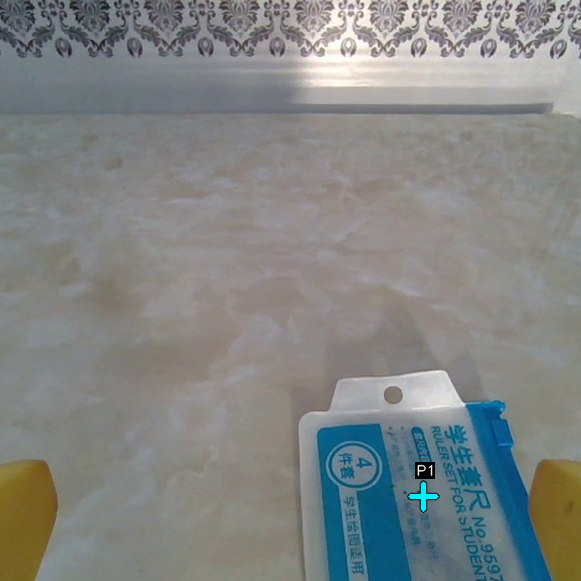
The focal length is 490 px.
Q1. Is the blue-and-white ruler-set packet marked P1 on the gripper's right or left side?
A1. right

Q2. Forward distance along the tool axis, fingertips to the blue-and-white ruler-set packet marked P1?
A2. around 60 mm

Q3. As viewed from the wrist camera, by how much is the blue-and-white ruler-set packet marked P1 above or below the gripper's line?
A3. 69 mm down

